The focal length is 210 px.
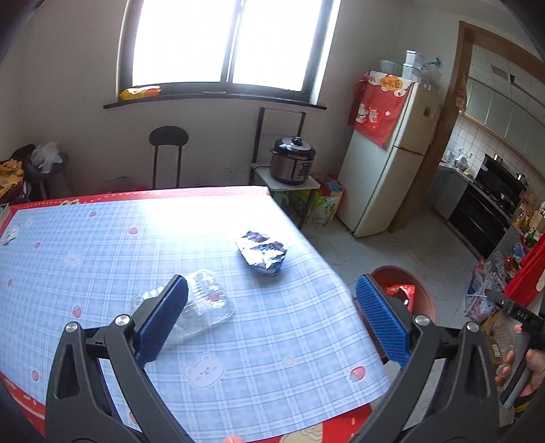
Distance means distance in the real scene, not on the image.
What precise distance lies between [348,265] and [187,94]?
161.1 cm

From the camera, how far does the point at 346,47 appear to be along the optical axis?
3.794 ft

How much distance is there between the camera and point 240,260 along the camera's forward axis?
0.441 metres

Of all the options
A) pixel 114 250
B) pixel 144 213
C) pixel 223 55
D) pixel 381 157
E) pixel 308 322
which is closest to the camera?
pixel 308 322

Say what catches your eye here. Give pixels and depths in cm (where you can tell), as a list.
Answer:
- worktop (102, 239): 39.2 cm
- clear plastic clamshell (204, 303)
- crumpled silver-blue wrapper (264, 251): 44.0 cm

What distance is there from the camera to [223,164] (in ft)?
4.839

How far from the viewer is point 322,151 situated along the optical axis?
1.750 m

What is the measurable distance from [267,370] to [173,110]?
4.391 feet

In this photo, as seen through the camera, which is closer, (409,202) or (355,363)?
(355,363)

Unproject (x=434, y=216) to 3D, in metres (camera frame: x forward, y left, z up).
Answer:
(2.467, -2.419, 0.026)

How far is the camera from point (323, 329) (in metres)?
0.326

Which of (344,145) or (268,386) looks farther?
(344,145)

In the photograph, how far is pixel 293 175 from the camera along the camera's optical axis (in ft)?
4.263

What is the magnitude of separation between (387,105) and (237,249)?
1450 millimetres

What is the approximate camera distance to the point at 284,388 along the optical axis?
246 mm

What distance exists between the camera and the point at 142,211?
497 millimetres

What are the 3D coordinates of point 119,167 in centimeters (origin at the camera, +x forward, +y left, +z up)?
(109.3, 101.7, 34.2)

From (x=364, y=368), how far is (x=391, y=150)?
4.643 ft
